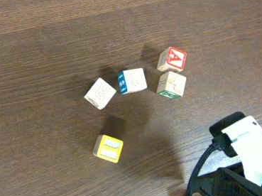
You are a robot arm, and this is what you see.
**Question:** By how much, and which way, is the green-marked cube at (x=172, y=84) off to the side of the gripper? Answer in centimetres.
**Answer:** right: 10.5

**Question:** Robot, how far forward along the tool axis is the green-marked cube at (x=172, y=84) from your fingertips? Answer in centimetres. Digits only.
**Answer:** 24.8

